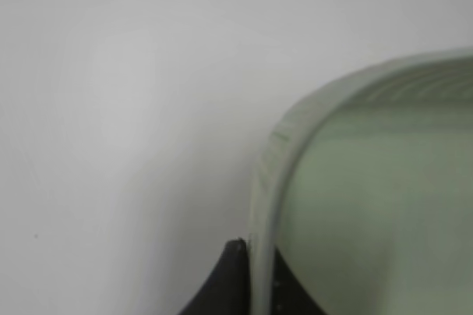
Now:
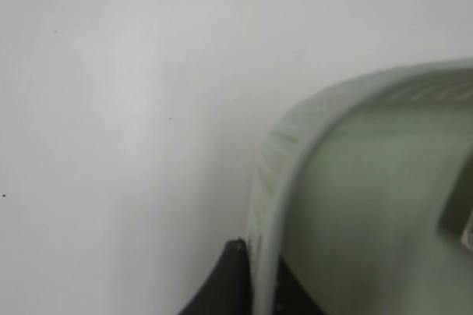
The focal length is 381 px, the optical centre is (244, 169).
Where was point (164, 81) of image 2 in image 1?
[164, 169]
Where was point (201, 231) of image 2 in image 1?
[176, 276]
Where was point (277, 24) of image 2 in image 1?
[245, 139]
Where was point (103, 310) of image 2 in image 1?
out of view
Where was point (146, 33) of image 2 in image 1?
[155, 136]
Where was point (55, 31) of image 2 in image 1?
[93, 129]
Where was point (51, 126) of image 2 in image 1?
[80, 193]
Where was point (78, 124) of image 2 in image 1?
[99, 193]
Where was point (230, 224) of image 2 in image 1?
[197, 272]
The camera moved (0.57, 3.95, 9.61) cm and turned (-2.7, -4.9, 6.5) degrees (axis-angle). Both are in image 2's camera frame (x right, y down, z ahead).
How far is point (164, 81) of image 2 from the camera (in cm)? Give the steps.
Match in image 1: (164, 169)
Lens distortion: small
With the camera's turn undone = (164, 169) rotated by (2.7, 4.9, -6.5) degrees = (197, 158)
Shift in y = 158 − 81 = 77 px
Pixels from centre = 158 − 169 = -11 px
Depth = (focal length × move down − pixels from centre × move ahead) / shift = (381 × 3.95 − (-11) × 9.61) / 77 = (1504.95 − (-105.71)) / 77 = 1610.66 / 77 = 20.9 cm
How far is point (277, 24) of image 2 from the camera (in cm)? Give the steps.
Match in image 1: (245, 139)
Lens distortion: small
With the camera's turn undone = (245, 139) rotated by (2.7, 4.9, -6.5) degrees = (273, 119)
Shift in y = 119 − 24 = 95 px
Pixels from centre = 119 − 169 = -50 px
Depth = (focal length × move down − pixels from centre × move ahead) / shift = (381 × 3.95 − (-50) × 9.61) / 95 = (1504.95 − (-480.5)) / 95 = 1985.45 / 95 = 20.9 cm
